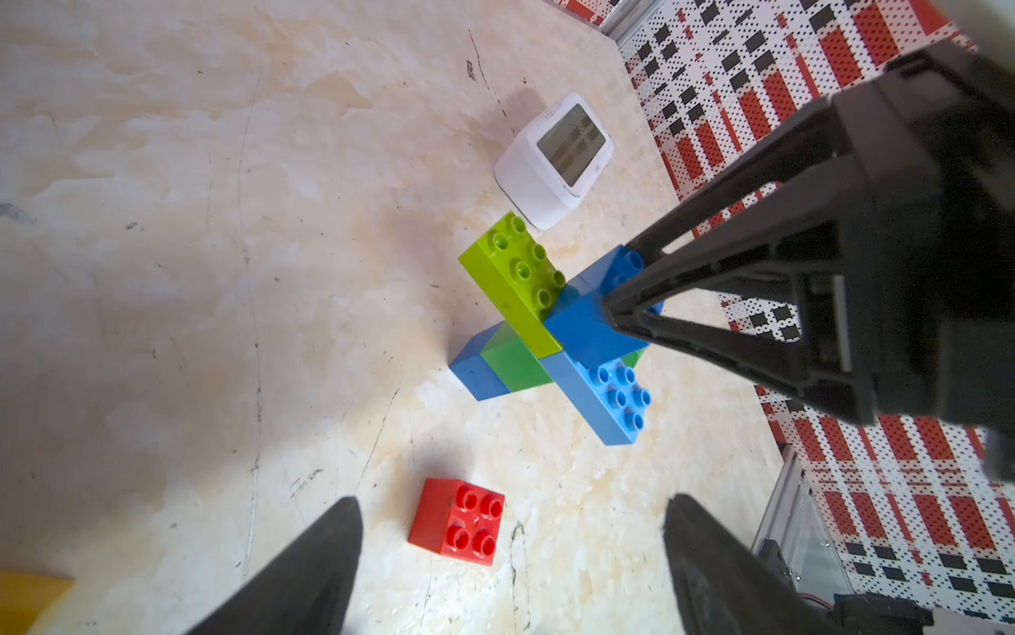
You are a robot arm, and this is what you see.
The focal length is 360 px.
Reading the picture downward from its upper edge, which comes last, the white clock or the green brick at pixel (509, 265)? the green brick
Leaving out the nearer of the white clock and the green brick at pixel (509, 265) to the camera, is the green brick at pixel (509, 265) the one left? no
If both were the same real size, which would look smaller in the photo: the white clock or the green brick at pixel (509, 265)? the white clock
